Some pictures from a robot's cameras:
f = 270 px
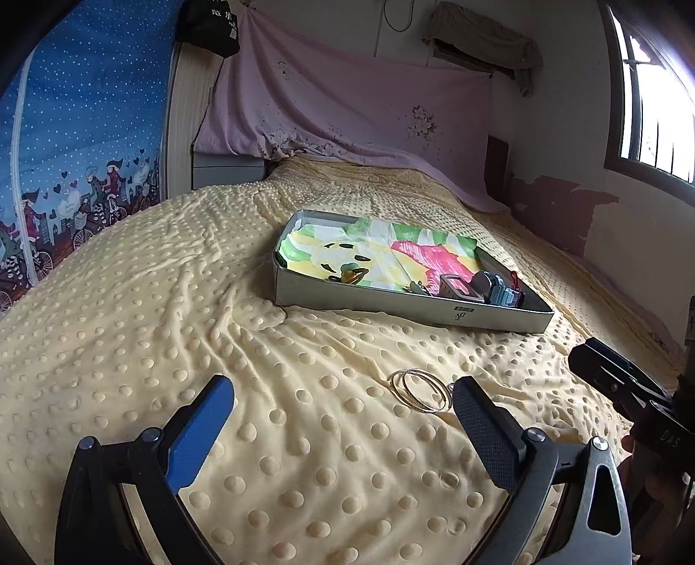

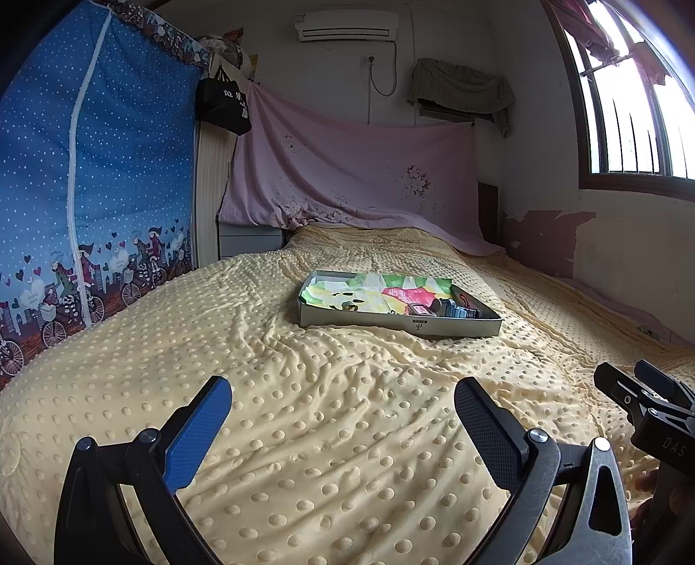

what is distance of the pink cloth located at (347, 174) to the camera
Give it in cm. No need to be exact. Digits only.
168

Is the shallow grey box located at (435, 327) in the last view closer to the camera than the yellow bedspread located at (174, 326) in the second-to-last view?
no

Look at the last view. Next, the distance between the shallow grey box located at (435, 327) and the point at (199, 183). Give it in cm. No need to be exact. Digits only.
143

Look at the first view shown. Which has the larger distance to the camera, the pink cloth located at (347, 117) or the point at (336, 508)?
pink cloth located at (347, 117)

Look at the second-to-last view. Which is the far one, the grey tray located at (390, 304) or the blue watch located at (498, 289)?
blue watch

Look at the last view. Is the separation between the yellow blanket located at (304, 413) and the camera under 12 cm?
no

